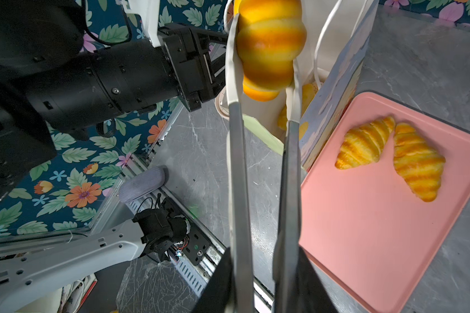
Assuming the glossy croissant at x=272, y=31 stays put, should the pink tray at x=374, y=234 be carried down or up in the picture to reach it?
Up
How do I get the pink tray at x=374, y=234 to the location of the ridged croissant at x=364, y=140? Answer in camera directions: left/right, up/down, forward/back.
2.0 centimetres left, then 18.4 centimetres up, then 0.1 centimetres back
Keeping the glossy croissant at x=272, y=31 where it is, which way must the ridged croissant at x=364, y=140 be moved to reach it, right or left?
Left
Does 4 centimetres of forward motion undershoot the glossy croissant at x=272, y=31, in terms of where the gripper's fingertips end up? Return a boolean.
True
